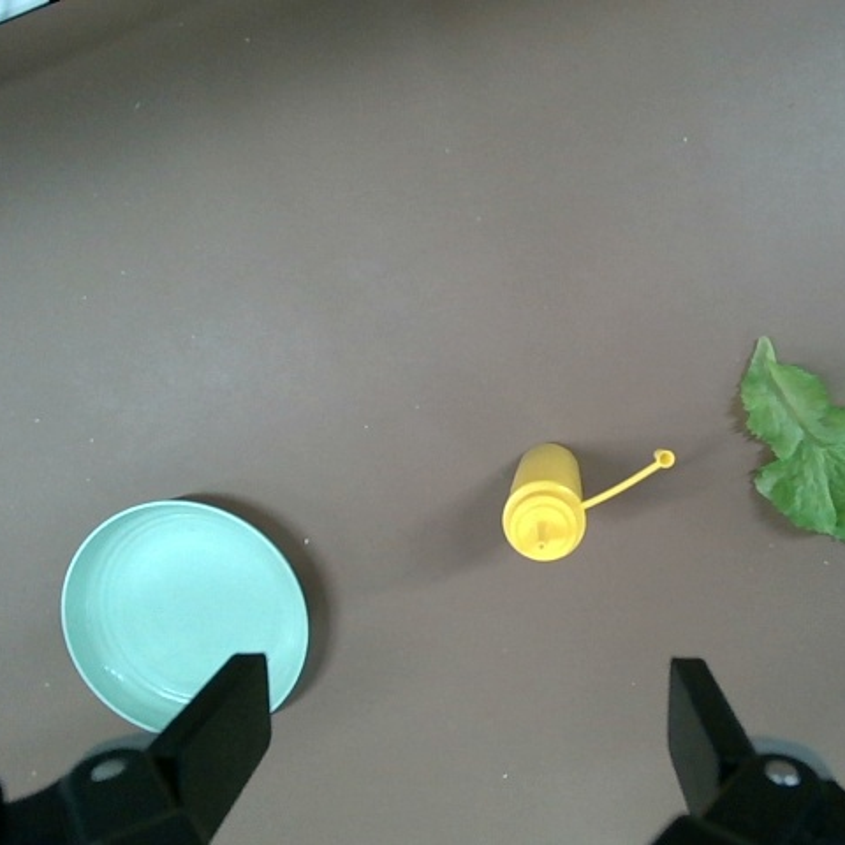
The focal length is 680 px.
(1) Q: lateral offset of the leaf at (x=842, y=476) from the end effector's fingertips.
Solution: right by 25.5cm
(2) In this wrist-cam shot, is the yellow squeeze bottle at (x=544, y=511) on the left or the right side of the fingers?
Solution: right
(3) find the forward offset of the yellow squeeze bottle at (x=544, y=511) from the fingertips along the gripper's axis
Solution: 21.4cm
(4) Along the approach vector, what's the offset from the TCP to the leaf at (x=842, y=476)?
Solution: 34.2cm
